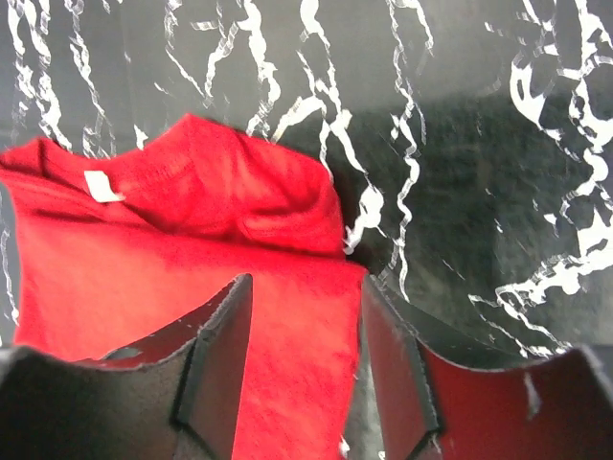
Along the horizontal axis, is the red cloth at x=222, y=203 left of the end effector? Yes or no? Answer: Yes
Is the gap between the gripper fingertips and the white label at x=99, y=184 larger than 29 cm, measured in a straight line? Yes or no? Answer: No
